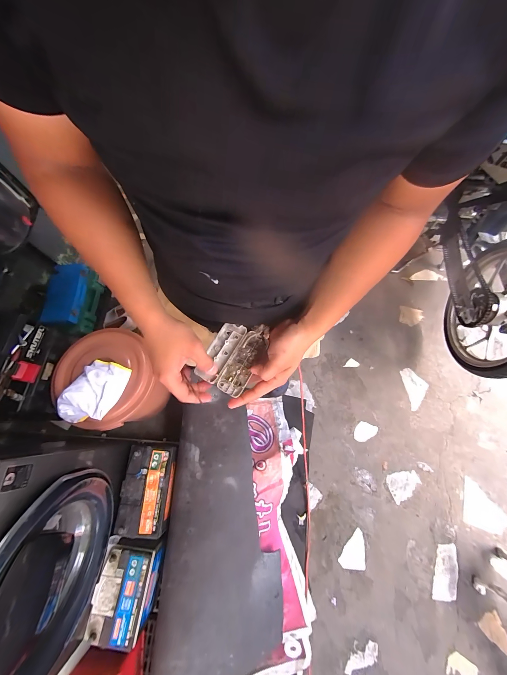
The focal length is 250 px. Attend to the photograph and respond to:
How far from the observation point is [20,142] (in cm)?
26.0

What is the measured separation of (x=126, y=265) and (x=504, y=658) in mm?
1762

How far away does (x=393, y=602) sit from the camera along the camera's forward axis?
0.973 meters

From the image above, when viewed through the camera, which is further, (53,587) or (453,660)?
(453,660)

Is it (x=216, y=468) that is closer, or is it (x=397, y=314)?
(x=216, y=468)

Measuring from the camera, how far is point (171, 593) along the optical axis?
0.850m

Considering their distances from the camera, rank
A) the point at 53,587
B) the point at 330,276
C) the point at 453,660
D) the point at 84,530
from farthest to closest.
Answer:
the point at 453,660 → the point at 84,530 → the point at 53,587 → the point at 330,276

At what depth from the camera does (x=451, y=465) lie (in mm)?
1150

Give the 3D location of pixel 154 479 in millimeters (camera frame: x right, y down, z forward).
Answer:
(-374, 538, 937)

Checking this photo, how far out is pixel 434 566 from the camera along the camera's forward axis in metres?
1.009

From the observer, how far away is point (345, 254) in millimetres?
360

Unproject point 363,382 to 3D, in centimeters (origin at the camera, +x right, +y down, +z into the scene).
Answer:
(57.4, 23.5, 128.8)

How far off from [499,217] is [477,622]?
1.617 metres

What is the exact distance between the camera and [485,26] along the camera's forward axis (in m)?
0.135

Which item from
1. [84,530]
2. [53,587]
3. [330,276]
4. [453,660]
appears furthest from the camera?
[453,660]

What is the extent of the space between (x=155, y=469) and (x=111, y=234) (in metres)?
0.924

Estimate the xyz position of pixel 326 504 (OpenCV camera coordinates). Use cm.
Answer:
(32.6, 74.6, 110.1)

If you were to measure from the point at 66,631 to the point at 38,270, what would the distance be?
1.432m

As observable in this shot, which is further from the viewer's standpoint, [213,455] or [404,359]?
[404,359]

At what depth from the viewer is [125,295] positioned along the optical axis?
1.113 ft

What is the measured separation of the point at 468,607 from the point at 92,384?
5.399 ft

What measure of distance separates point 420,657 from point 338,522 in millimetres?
486

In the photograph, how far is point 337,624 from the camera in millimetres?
961
